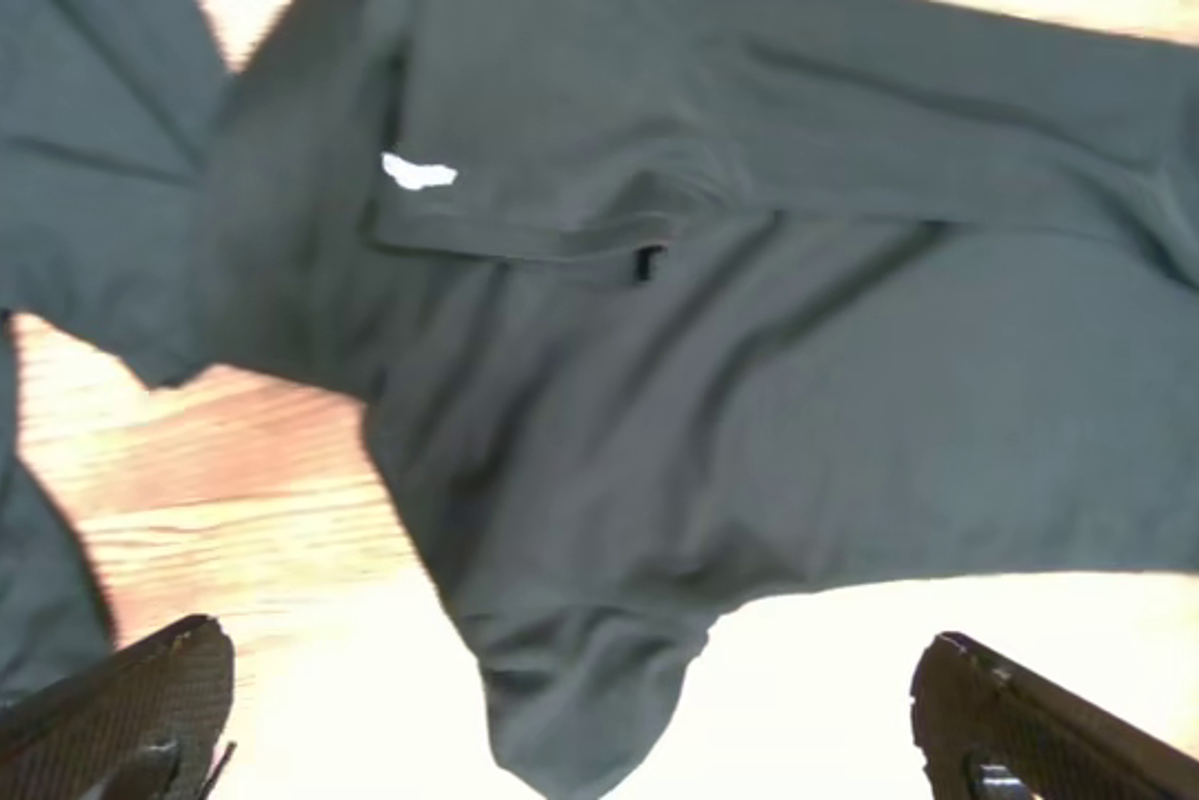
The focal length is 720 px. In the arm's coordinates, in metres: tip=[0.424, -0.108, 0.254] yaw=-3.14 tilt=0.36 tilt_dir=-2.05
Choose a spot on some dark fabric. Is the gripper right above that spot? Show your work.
Dark fabric: pixel (38, 98)
Where the gripper would land: (484, 396)
Offset right in the picture: about -0.177 m
Offset up in the picture: about 0.124 m
Picture right, in the arm's axes = (cos(yaw), sin(yaw)) = (cos(-3.14), sin(-3.14)) = (-1.000, -0.002)
Picture up, in the arm's axes = (-sin(yaw), cos(yaw)) = (0.002, -1.000)
Move = offset right * picture right + offset up * picture up = -0.177 * (-1.000, -0.002) + 0.124 * (0.002, -1.000) = (0.177, -0.124) m
Target = tip + move = (0.424, -0.108) + (0.177, -0.124) = (0.601, -0.232) m
Distance to move = sqrt(0.177^2 + (-0.124)^2) = 0.216 m
Lined up (within 0.02 m)? 0.216 >= 0.02, so no
